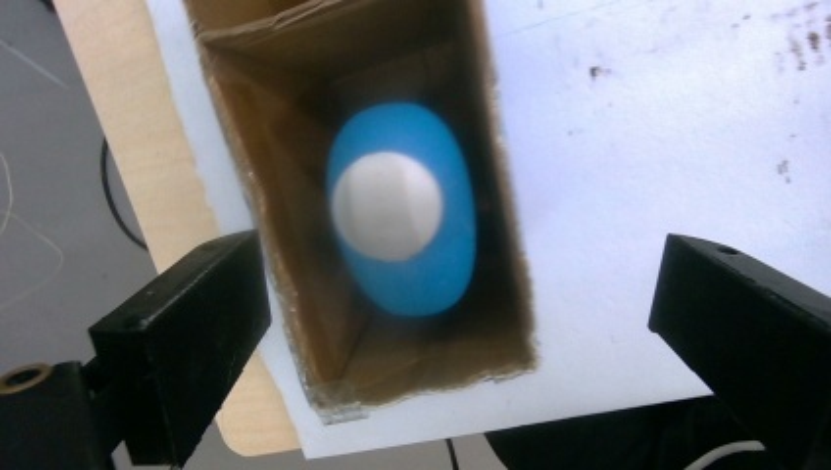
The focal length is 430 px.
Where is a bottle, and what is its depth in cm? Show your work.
Position in the image: (432, 284)
Edges: (386, 105), (419, 316)
Apparent span = sqrt((419 - 386)^2 + (316 - 105)^2) = 214 px
True span: about 8.0 cm
Distance = focal length * true span / apparent span = 430 * 8.0 / 214 = 16.1 cm
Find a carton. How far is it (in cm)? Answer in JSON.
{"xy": [294, 265], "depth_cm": 17.7}
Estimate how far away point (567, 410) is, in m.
0.34
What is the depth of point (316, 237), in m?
0.21
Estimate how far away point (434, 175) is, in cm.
12.5
